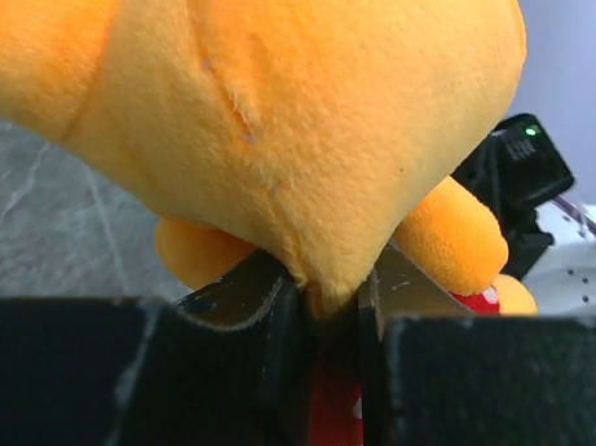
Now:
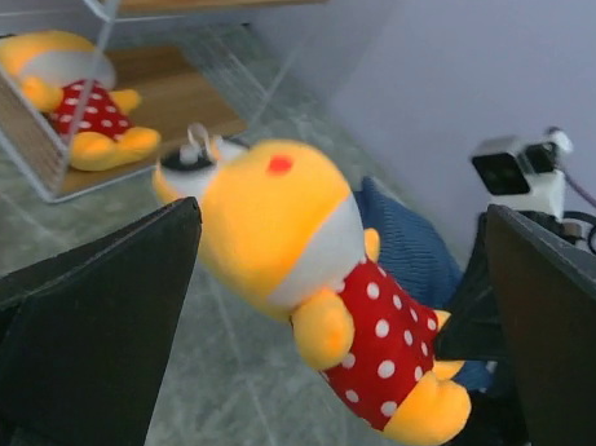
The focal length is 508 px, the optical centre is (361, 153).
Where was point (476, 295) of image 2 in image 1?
moved
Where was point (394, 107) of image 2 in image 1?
hidden
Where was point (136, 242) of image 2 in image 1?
on the gripper
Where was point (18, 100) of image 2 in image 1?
out of view
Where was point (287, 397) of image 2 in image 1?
hidden
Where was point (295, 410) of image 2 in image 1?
hidden
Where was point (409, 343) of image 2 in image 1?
moved
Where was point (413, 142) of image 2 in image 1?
hidden
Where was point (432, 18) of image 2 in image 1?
out of view
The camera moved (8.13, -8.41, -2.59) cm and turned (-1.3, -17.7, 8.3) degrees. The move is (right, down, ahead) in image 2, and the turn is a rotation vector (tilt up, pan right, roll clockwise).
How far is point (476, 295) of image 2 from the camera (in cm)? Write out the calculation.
Same point in image 1: it moved, so can't triangulate
Depth by eye ≈ 32.4 cm
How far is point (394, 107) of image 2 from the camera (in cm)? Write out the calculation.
Same point in image 1: hidden, so can't triangulate
Depth by eye ≈ 91.1 cm
